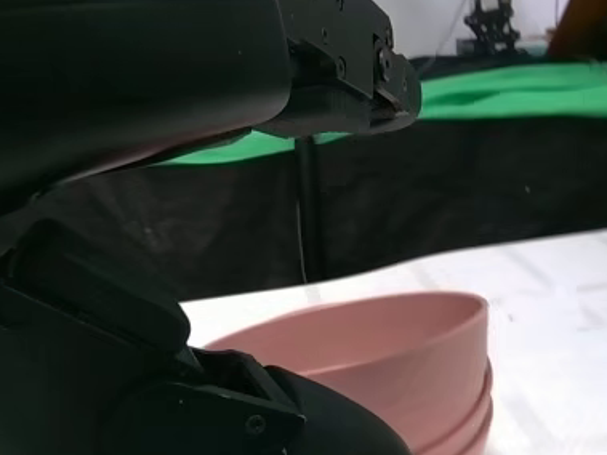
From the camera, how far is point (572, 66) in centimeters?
96.3 cm
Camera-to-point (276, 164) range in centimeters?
77.1 cm
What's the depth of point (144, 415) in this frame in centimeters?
9.5 cm
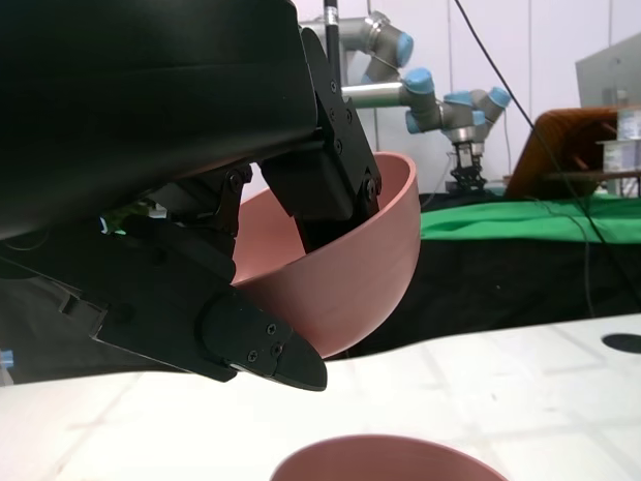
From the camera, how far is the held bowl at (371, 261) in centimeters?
13.3 cm
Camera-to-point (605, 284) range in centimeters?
71.8 cm
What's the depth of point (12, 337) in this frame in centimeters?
76.5 cm
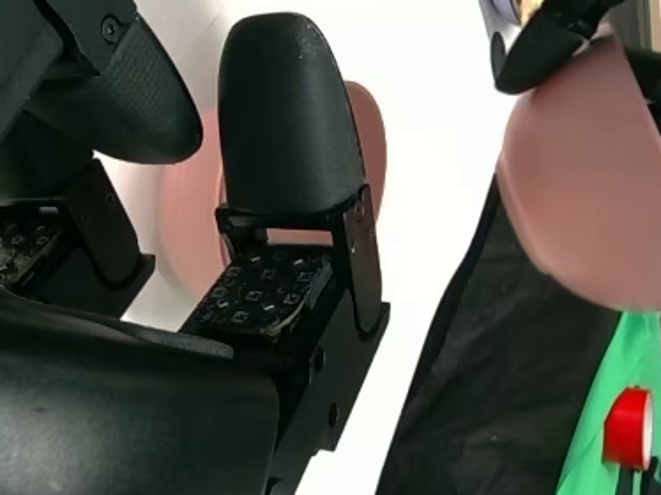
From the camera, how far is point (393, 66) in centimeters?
56.6 cm
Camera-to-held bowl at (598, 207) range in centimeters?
27.4 cm
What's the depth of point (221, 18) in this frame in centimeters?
37.1 cm
